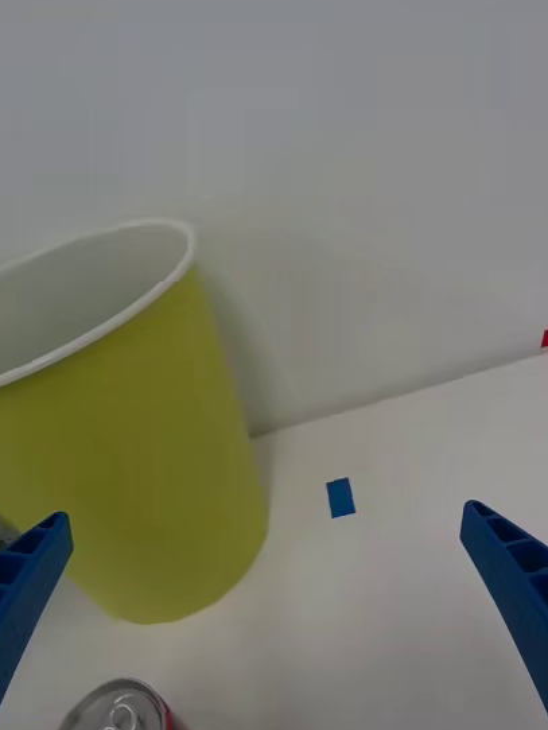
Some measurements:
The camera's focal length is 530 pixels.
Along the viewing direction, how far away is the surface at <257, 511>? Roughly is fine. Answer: around 40 centimeters
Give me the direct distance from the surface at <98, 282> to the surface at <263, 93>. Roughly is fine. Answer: around 18 centimeters
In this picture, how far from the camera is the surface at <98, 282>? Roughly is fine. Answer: around 41 centimeters
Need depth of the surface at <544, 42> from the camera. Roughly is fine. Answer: around 35 centimeters
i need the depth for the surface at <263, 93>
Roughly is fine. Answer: around 36 centimeters
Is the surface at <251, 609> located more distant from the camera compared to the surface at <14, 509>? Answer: yes
